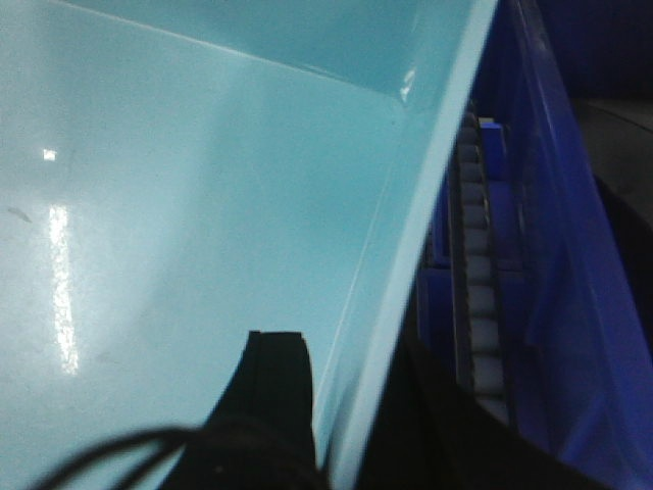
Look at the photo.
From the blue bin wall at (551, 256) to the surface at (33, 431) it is 28.3 centimeters.
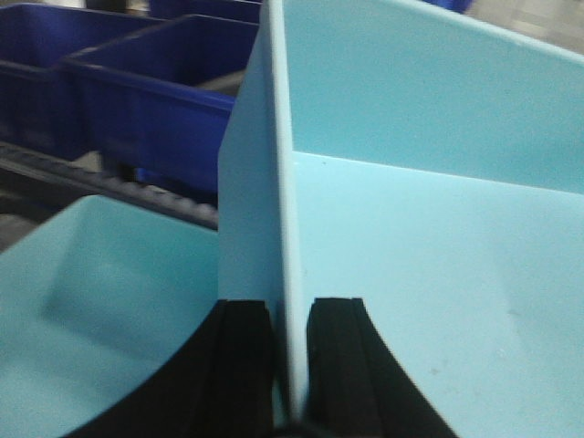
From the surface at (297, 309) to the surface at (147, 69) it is 79.1 centimeters.
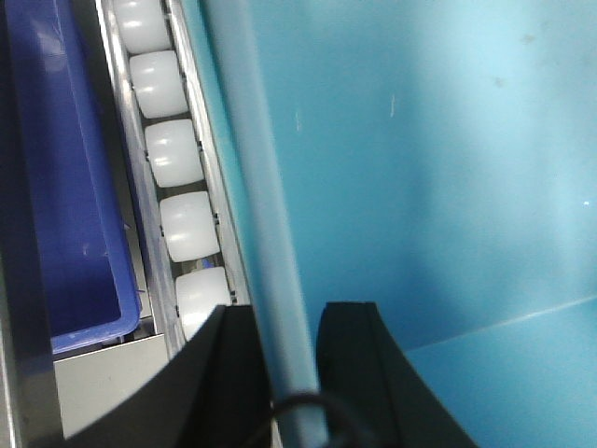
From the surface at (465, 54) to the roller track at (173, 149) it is 14.7 centimeters.
